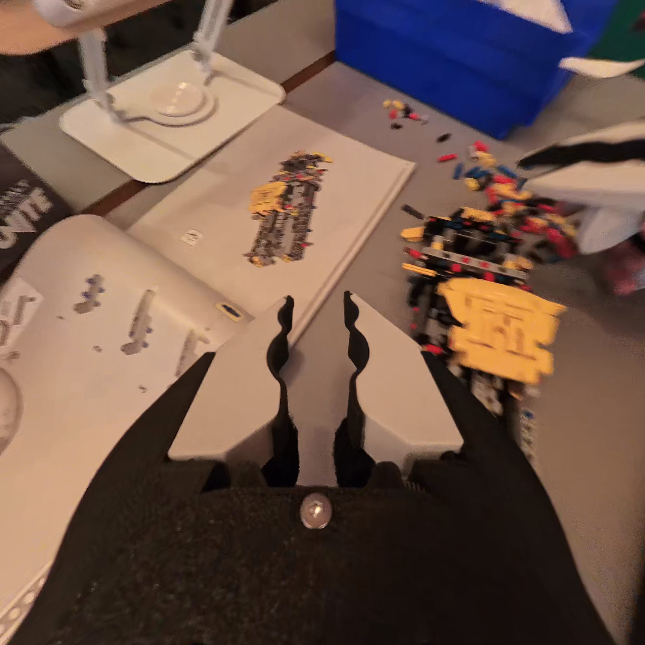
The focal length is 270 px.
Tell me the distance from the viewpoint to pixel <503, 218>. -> 291 mm
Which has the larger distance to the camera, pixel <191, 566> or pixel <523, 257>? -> pixel <523, 257>
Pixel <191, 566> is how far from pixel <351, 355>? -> 83 mm
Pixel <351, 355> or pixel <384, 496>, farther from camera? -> pixel <351, 355>
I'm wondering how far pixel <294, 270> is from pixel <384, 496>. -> 216 mm
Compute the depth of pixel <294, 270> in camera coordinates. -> 248 mm
